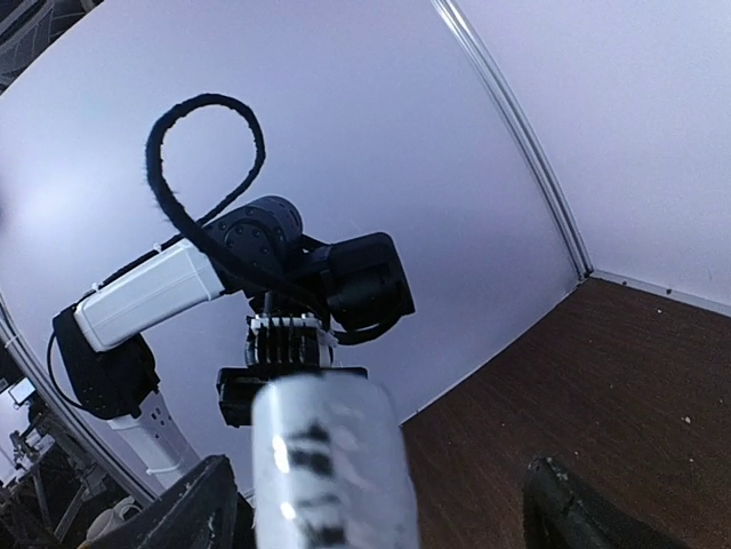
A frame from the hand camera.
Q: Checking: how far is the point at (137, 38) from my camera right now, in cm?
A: 49.2 cm.
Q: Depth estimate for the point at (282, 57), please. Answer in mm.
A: 556 mm.
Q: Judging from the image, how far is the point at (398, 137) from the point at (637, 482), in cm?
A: 59.7 cm.
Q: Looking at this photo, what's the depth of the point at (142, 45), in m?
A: 0.497 m.
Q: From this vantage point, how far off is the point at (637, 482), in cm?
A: 30.2 cm.
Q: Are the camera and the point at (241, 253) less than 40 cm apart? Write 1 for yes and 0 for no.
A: 1
